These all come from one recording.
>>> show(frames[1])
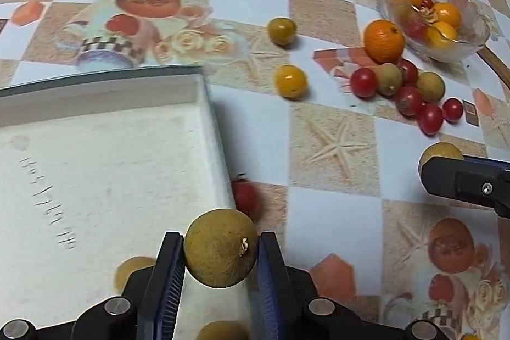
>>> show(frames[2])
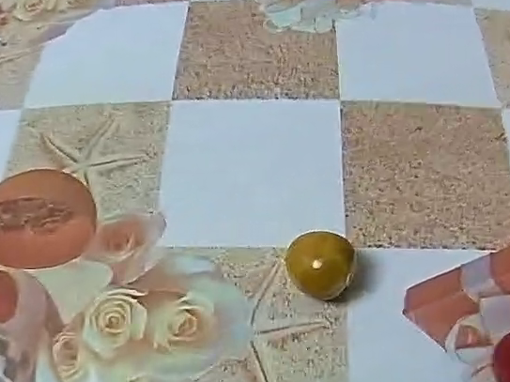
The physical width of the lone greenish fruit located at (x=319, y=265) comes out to 2.2 centimetres.
